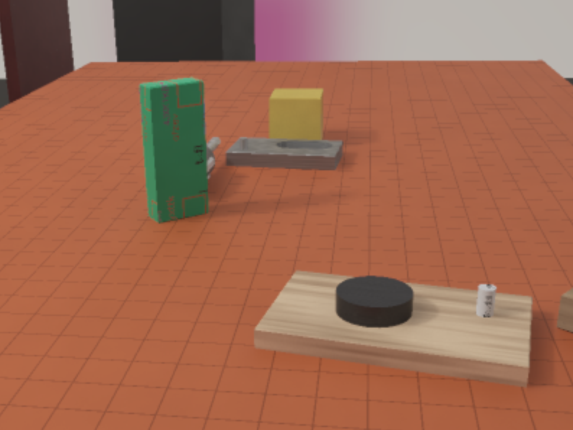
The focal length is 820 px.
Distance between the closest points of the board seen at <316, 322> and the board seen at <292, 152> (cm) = 19.7
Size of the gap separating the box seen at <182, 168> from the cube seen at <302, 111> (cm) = 14.3
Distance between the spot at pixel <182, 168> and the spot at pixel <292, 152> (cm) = 12.7
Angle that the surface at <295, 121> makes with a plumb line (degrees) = 0
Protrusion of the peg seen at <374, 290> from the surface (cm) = 0.9
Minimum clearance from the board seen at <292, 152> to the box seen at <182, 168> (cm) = 9.2
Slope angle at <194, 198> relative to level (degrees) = 90
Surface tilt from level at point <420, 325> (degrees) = 0
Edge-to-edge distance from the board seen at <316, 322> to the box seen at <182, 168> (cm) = 11.6
